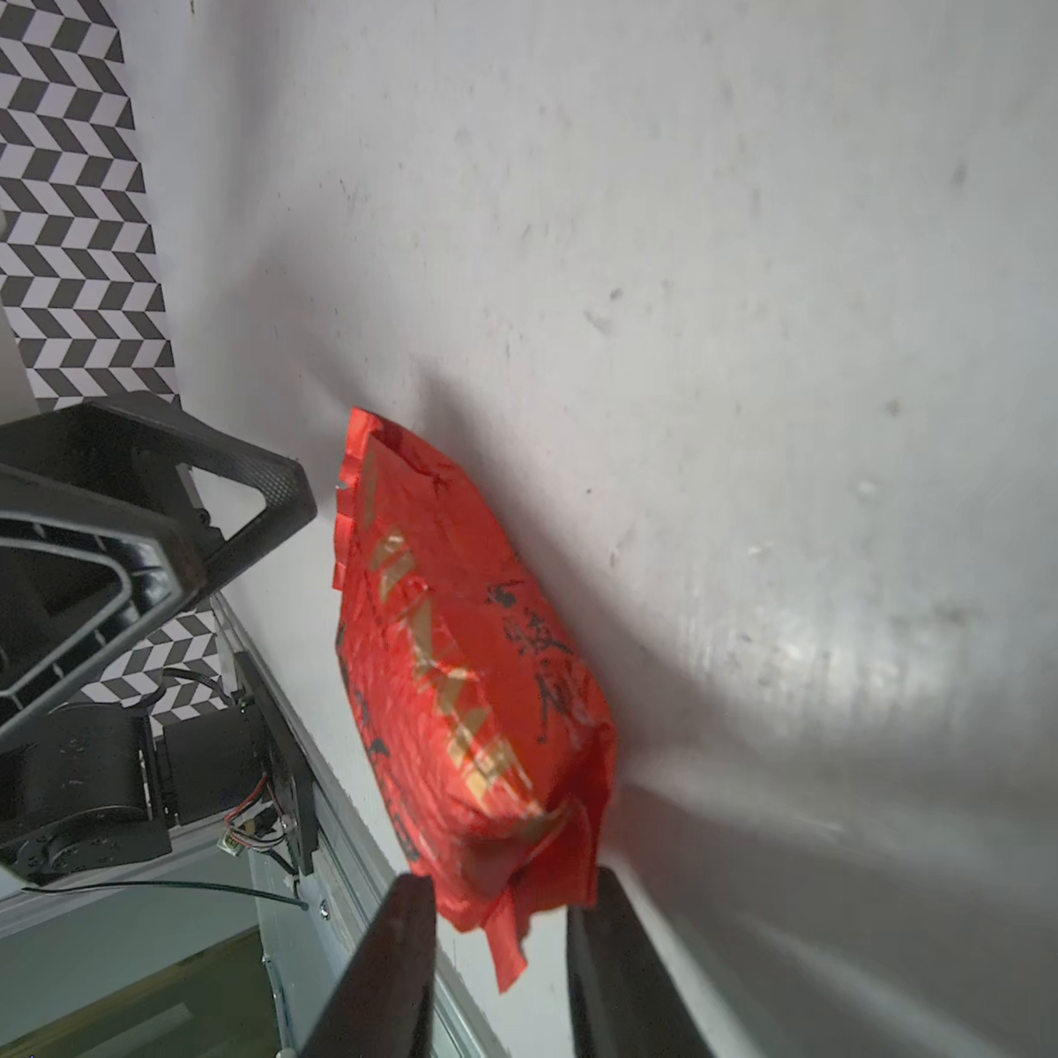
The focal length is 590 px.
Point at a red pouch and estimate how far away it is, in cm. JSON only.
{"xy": [475, 696], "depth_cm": 8.3}
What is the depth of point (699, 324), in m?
0.067
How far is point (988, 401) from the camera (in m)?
0.047
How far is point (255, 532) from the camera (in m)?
0.171
